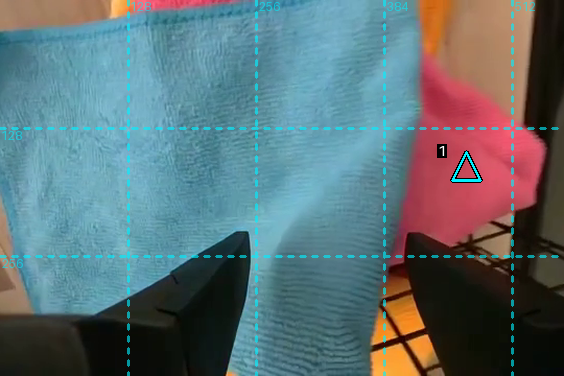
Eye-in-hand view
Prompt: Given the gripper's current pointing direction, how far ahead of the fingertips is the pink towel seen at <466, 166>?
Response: 5.3 cm

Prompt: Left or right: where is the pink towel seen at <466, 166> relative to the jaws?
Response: right

